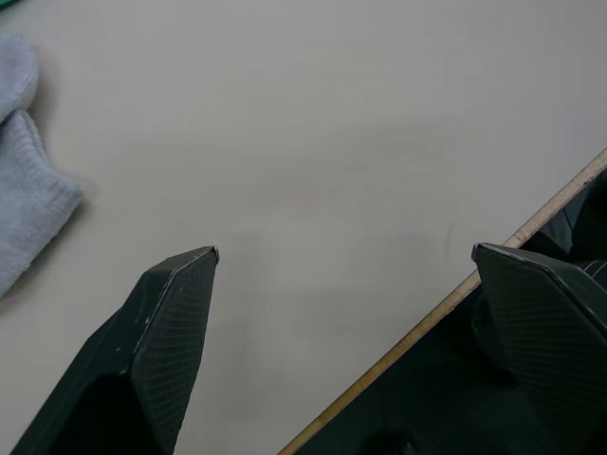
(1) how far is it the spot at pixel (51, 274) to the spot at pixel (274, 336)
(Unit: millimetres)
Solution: 94
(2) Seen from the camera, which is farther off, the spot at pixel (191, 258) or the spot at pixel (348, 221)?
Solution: spot at pixel (348, 221)
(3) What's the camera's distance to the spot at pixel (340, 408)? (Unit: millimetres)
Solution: 112
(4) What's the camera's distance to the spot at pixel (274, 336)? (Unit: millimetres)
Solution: 119
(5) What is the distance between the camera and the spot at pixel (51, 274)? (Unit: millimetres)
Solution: 144
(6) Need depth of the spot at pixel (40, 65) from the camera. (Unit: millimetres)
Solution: 192
